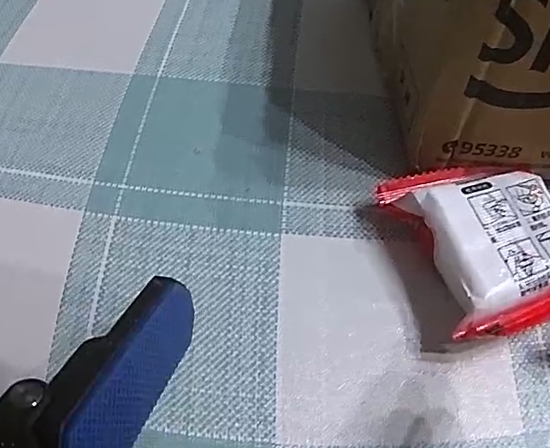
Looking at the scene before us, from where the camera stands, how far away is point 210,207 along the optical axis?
23.9 cm

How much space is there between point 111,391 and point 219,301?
0.421 feet

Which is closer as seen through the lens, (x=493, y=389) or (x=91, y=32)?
(x=493, y=389)

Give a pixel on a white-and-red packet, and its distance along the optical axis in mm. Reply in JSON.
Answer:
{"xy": [494, 253], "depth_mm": 190}

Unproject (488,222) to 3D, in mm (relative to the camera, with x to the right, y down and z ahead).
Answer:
(84, 0, 198)

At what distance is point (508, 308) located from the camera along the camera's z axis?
0.613ft

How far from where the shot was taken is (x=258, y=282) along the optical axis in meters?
0.220

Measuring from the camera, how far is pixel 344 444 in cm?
18.3

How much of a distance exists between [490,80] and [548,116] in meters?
0.037

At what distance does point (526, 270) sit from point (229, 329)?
0.118 m

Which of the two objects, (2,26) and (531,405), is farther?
(2,26)

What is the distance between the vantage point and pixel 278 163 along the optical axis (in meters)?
0.253

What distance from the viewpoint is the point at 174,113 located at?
0.268 m

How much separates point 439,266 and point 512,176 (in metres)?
0.052

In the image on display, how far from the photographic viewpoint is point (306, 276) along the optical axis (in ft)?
0.727

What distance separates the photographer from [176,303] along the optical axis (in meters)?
0.112

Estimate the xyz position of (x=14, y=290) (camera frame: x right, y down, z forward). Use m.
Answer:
(-0.117, 0.032, 0.213)

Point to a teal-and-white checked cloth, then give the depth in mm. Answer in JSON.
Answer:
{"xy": [126, 72], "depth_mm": 284}

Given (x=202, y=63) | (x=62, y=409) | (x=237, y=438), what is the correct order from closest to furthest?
(x=62, y=409) < (x=237, y=438) < (x=202, y=63)
